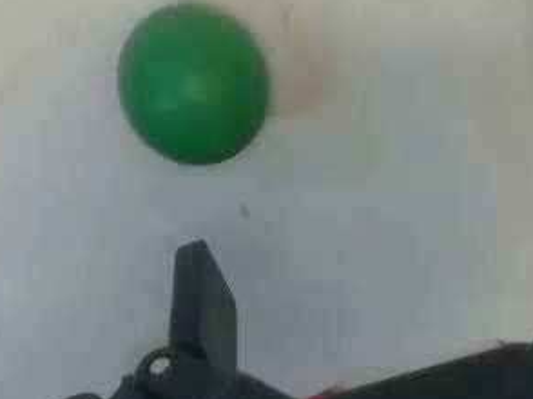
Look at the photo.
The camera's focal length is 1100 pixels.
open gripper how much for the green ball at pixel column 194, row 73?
~41 mm
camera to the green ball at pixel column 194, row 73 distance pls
~292 mm
